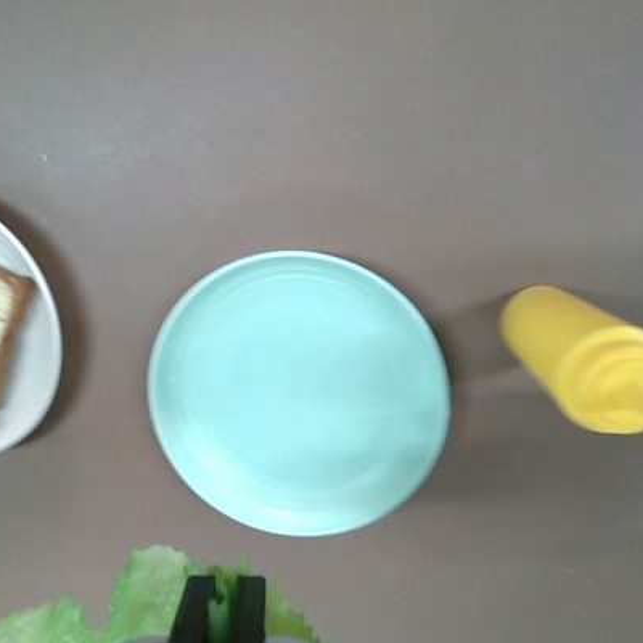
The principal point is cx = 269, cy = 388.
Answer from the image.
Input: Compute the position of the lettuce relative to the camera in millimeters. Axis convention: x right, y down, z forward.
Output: (-61, 70, 179)
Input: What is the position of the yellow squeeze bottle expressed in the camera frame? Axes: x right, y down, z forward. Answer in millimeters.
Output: (140, -6, 253)
